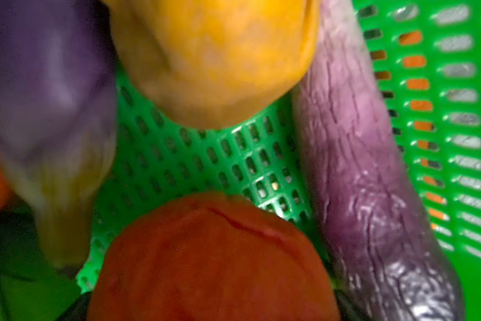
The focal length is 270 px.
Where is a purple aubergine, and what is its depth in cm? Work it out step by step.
Location: (393, 268)
Endpoints: (309, 185), (399, 153)
Span in pixels = sqrt((399 - 309)^2 + (185 - 153)^2) = 96 px
True span ≈ 3.2 cm
Depth = focal length * true span / span in pixels = 270 * 3.2 / 96 = 9.0 cm
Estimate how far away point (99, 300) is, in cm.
6.6
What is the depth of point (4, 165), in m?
0.074
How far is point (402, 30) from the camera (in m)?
0.084
